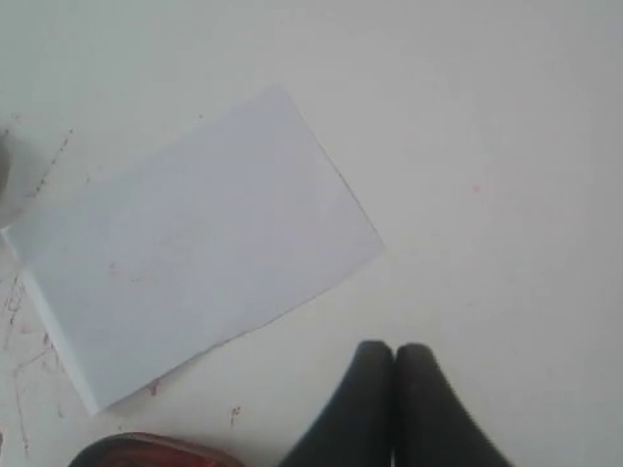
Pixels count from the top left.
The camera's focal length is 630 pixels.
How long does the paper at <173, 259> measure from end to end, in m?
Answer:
0.156 meters
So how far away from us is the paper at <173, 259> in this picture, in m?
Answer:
0.313 meters
